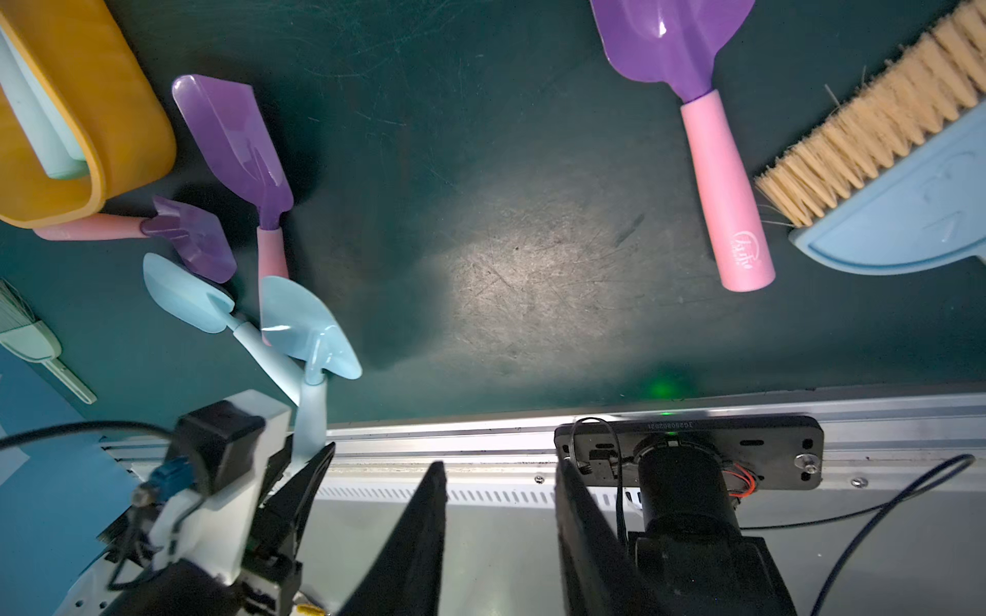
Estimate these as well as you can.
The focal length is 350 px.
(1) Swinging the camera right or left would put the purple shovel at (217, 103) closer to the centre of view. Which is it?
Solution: left
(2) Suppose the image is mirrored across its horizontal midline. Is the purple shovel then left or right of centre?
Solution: left
